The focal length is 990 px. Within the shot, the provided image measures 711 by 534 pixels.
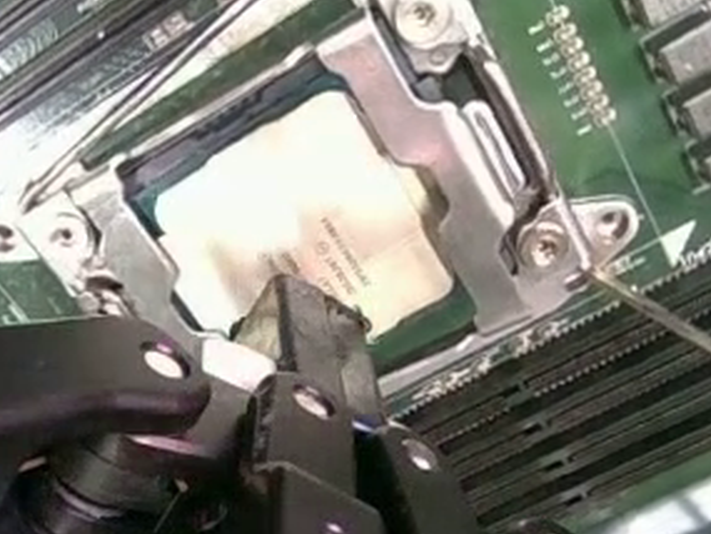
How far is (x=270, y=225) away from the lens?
0.567ft

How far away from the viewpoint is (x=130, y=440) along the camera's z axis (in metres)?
0.102

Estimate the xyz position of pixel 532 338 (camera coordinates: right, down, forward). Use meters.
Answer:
(0.034, 0.014, 0.197)

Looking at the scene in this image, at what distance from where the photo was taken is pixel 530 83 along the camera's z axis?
175 mm

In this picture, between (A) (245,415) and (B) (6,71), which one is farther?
(B) (6,71)

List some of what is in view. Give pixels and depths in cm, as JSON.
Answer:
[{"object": "socket", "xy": [437, 33], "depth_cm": 16.5}]

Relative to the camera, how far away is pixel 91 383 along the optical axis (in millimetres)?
99

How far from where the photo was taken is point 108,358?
10.4 centimetres

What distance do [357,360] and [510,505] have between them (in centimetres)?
7.7

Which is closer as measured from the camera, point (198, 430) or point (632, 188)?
point (198, 430)

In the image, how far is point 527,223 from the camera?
18.1 cm

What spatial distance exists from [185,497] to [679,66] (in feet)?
0.356

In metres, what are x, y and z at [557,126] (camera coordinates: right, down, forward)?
(0.034, -0.024, 0.179)

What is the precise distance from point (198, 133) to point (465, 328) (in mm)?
60

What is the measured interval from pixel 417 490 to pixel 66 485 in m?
0.041

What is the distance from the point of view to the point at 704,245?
191mm

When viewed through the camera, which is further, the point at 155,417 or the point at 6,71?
the point at 6,71

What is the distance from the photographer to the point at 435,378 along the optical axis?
0.196 metres
